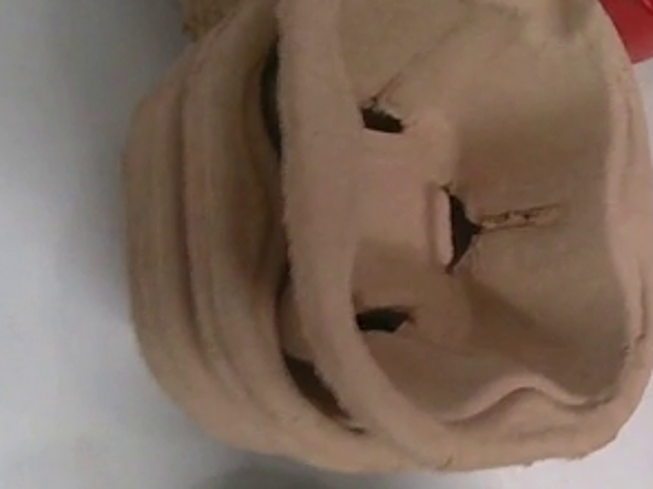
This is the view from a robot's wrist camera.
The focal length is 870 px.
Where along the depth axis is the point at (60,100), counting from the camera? 25.0 centimeters
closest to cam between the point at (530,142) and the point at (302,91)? the point at (302,91)
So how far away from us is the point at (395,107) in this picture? 20.7 centimeters
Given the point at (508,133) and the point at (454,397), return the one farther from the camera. the point at (508,133)
